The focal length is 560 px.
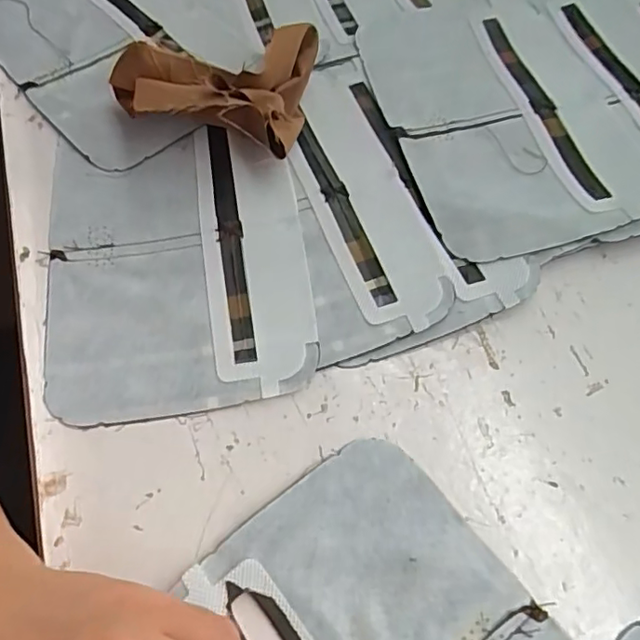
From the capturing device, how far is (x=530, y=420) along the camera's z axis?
27.0 centimetres

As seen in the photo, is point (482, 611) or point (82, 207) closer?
point (482, 611)

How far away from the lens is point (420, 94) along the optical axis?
0.348m

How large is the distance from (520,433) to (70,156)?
0.285 meters

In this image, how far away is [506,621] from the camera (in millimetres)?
232

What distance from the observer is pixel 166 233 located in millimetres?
302

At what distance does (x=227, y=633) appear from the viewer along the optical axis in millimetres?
199

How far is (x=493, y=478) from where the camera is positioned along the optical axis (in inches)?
10.14

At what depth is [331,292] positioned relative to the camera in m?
0.289

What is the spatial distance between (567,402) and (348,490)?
114mm

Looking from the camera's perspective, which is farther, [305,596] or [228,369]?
[228,369]

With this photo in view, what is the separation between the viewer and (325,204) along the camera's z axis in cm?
31.2

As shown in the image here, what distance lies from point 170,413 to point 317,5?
1.001 feet

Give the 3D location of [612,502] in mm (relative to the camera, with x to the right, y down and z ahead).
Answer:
(128, 80, 255)

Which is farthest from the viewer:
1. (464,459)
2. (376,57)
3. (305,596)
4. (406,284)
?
(376,57)

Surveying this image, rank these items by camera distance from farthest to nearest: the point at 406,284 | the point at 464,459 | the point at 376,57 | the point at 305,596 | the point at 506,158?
the point at 376,57
the point at 506,158
the point at 406,284
the point at 464,459
the point at 305,596

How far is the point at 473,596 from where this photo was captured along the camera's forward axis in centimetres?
23.6

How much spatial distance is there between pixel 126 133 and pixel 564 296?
262 millimetres

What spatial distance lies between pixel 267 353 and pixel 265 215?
0.080m

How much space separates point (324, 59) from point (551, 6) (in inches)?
6.07

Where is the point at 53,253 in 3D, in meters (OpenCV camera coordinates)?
(-0.140, -0.035, 0.290)

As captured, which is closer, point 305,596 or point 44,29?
point 305,596

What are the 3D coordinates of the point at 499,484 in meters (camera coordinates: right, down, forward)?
(0.079, 0.073, 0.257)
